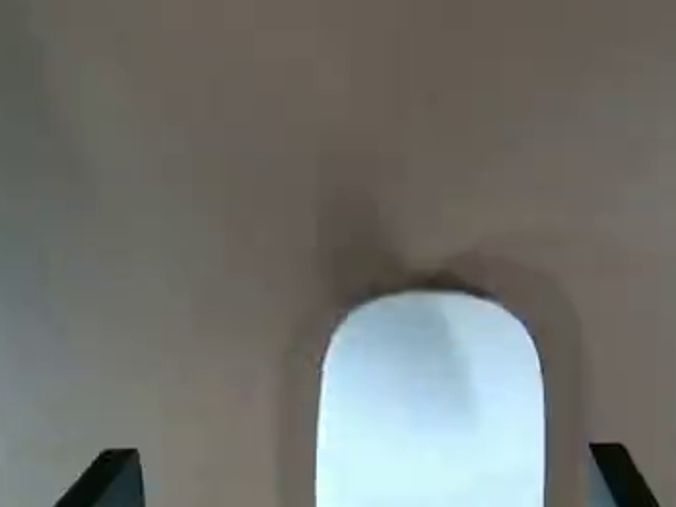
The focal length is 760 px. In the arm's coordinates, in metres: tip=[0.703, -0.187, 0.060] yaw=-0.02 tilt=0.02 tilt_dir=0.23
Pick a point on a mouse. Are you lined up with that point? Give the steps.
Mouse: at (430, 445)
Spot straight below the gripper: (375, 392)
Gap right in the image ≈ 0.013 m
Gap up in the image ≈ -0.014 m
Image right, in the arm's axes = (cos(yaw), sin(yaw)) = (cos(-0.02), sin(-0.02)) = (1.000, -0.020)
Image up, in the arm's axes = (-sin(yaw), cos(yaw)) = (0.020, 1.000)
Move = gap right · image right + gap up · image up = 0.013 · (1.000, -0.020) + (-0.014) · (0.020, 1.000) = (0.013, -0.014) m
New position = tip + move = (0.703, -0.187) + (0.013, -0.014) = (0.716, -0.201) m
Distance to move = √(0.013² + (-0.014)²) = 0.019 m
Lined up (within 0.02 m)? 0.019 < 0.02, so yes
